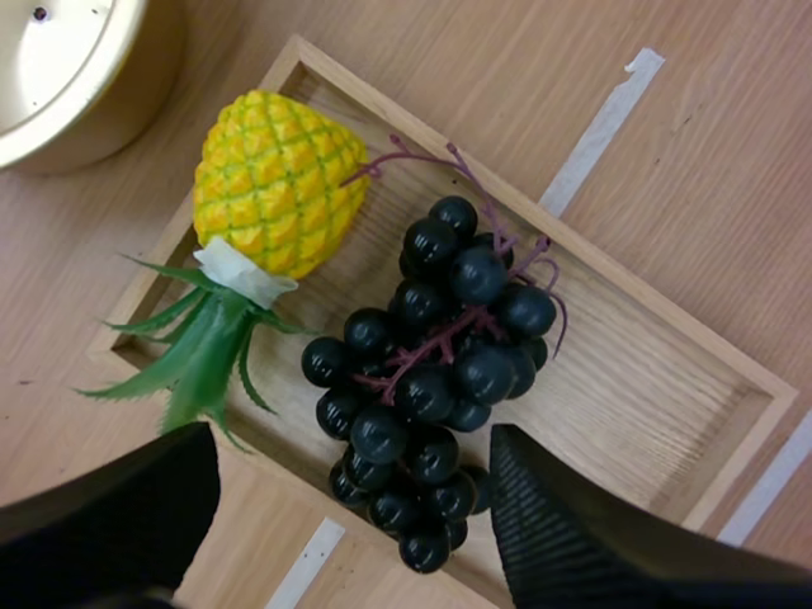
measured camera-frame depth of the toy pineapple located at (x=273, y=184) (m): 0.160
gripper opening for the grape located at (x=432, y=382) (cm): 2.0
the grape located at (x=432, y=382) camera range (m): 0.172
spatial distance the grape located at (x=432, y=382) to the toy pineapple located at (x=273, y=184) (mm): 85
